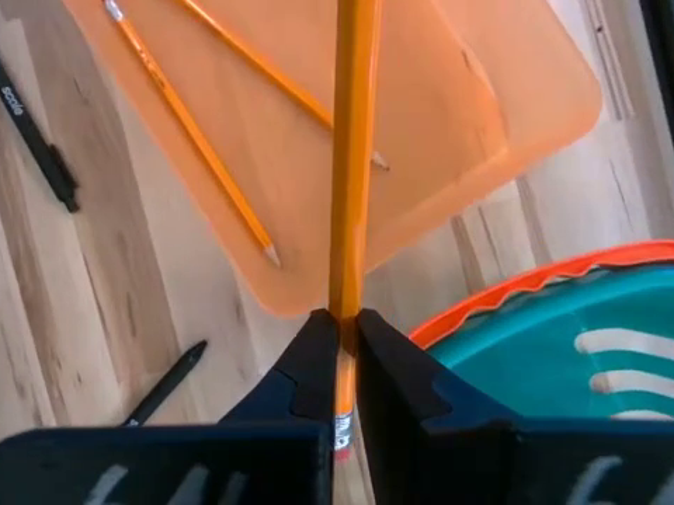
Left or right: which direction should I push the teal basket at x=615, y=344 to close its gap with the photo's centre line? -> left
Which side of the pen at x=45, y=152 is its far side from the gripper, left or right, as the camera sees it? -> left
Swinging the camera to the left, is the pen at x=45, y=152 lost from view earlier or later than the middle of the current shot? -> later
Which edge of the photo, left or right, is the teal basket at x=615, y=344 farther from? -> left
If the photo were rotated 180 degrees, which side would the orange tray at x=487, y=89 end up on, right or left? -> left
